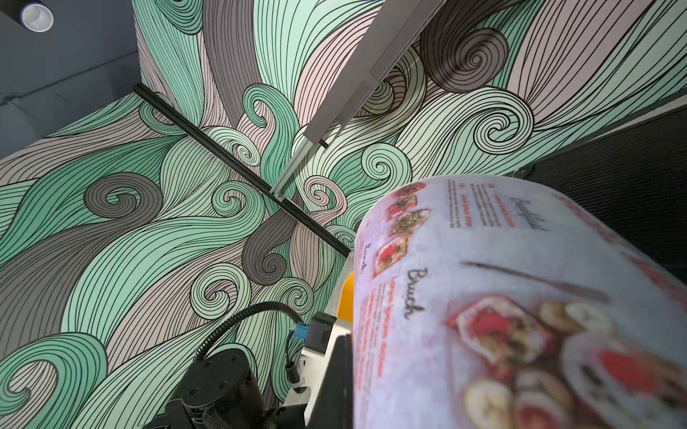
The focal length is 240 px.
Q: Which is closest to the camera between the lavender-pink menu near 483,297 and pixel 320,271? Answer in a sentence.
A: The nearer to the camera, of the lavender-pink menu near 483,297 and pixel 320,271, is the lavender-pink menu near 483,297.
Q: Say how far pixel 220,36 is from the lavender-pink menu near 483,297. A rough figure will do. Answer in a sentence.
A: The estimated distance from the lavender-pink menu near 483,297 to pixel 220,36 is 79 centimetres.
Q: Do you think pixel 535,139 or pixel 410,328 is closer to the camera? Answer in a sentence.
A: Looking at pixel 535,139 and pixel 410,328, the camera sits closer to pixel 410,328.
Q: How far do you reckon pixel 457,74 is from pixel 278,198? A rough figure will do. Answer in a sentence.
A: The vector from pixel 457,74 to pixel 278,198 has a length of 69 centimetres.
Q: Need depth of pixel 220,36 from the camera. A rough figure will do. Tell me briefly.
A: The depth at pixel 220,36 is 61 centimetres.
